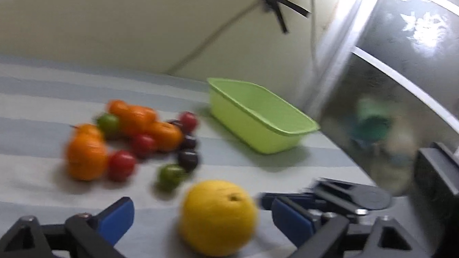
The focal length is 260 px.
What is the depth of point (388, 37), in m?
0.53
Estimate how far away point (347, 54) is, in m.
0.65
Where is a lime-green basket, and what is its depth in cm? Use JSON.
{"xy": [255, 125], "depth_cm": 34.8}
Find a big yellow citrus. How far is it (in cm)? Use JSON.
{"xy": [218, 218], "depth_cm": 18.1}
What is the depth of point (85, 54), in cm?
43.9
